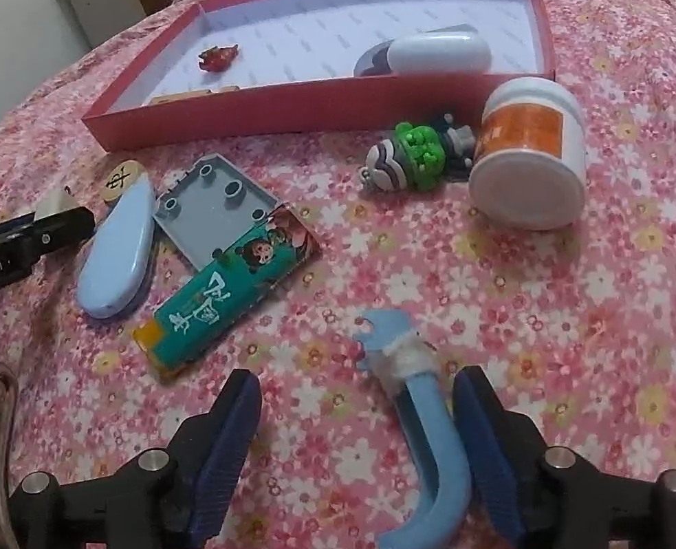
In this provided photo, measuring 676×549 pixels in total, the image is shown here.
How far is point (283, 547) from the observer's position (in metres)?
0.108

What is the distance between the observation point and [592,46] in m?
0.188

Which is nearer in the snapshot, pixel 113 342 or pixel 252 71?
pixel 113 342

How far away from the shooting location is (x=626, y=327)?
0.367 feet

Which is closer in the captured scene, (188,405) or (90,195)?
(188,405)

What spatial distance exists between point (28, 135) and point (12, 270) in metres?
0.316

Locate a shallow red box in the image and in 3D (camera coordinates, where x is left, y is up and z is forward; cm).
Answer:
(289, 109), at (2.4, 7.8, 18.9)

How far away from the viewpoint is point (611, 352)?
110mm

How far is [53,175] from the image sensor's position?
286mm

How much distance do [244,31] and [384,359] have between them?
30.9cm

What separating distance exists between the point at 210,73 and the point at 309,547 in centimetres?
29.2

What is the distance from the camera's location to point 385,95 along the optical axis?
6.63 inches

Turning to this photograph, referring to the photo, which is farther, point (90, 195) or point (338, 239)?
point (90, 195)

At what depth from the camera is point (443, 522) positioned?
89mm

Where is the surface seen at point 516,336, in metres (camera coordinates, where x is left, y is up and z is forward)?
(-0.056, -0.020, 0.125)

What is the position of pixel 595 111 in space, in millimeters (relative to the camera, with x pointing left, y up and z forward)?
(-121, 77, 163)

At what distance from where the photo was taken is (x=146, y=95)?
28.5cm

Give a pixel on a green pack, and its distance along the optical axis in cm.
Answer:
(227, 301), 15.1 cm

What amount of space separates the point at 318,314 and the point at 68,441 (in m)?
0.124

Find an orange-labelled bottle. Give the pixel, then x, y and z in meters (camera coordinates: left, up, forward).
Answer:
(529, 157), at (-0.057, 0.035, 0.115)
